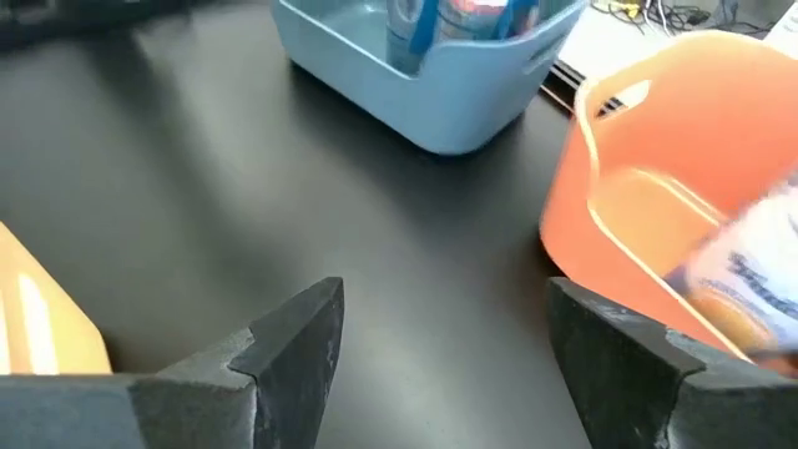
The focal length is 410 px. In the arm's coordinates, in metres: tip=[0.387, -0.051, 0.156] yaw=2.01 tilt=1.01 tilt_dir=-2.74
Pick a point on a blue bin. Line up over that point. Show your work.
Blue bin: at (450, 105)
Spot straight below the gripper: (409, 423)
Offset right in the picture: about 0.027 m
Offset up in the picture: about 0.198 m
Picture right, in the arm's axes = (cos(yaw), sin(yaw)) = (cos(2.01), sin(2.01)) = (-0.425, 0.905)
Picture up, in the arm's axes = (-sin(yaw), cos(yaw)) = (-0.905, -0.425)
Move = offset right * picture right + offset up * picture up = 0.027 * (-0.425, 0.905) + 0.198 * (-0.905, -0.425) = (-0.191, -0.060) m
Target = tip + move = (0.387, -0.051) + (-0.191, -0.060) = (0.196, -0.111) m
Length of the move = sqrt((-0.191)^2 + (-0.060)^2) = 0.200 m
Already lined up (within 0.02 m)? 0.200 >= 0.02, so no
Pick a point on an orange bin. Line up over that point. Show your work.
Orange bin: at (668, 161)
Spot straight below the gripper: (409, 423)
Offset right in the picture: about 0.217 m
Offset up in the picture: about 0.196 m
Picture right, in the arm's axes = (cos(yaw), sin(yaw)) = (cos(2.01), sin(2.01)) = (-0.425, 0.905)
Picture up, in the arm's axes = (-sin(yaw), cos(yaw)) = (-0.905, -0.425)
Move = offset right * picture right + offset up * picture up = 0.217 * (-0.425, 0.905) + 0.196 * (-0.905, -0.425) = (-0.270, 0.113) m
Target = tip + move = (0.387, -0.051) + (-0.270, 0.113) = (0.117, 0.062) m
Length of the move = sqrt((-0.270)^2 + 0.113^2) = 0.293 m
Already lined up (within 0.02 m)? 0.293 >= 0.02, so no
